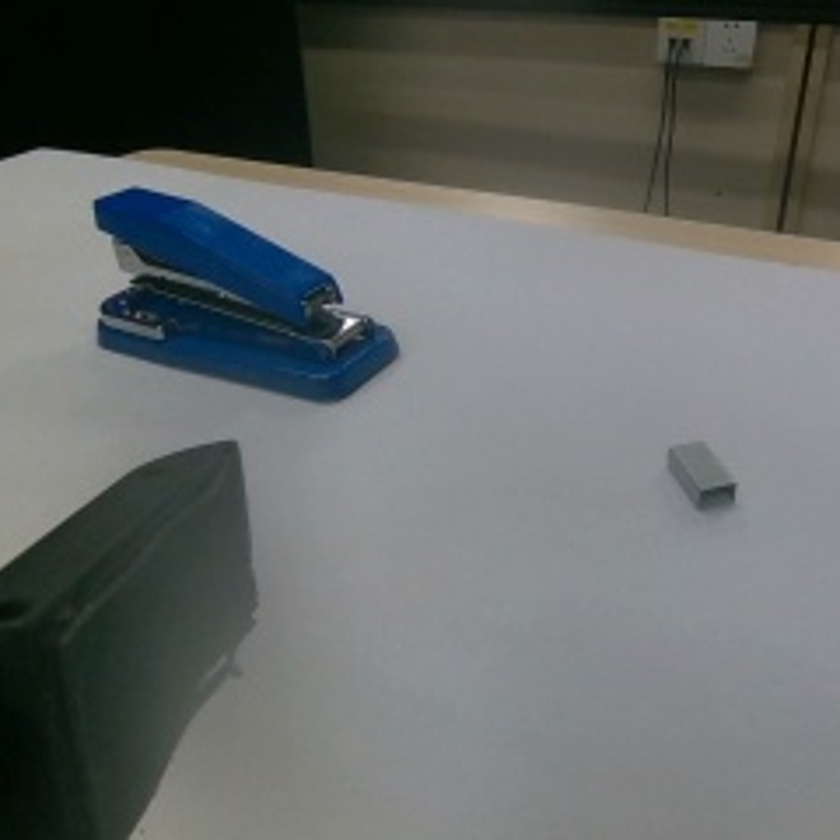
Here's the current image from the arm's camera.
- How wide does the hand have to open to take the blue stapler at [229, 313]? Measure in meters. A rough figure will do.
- Looks like 0.06 m.
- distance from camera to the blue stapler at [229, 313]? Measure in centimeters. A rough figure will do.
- Maybe 31 cm.
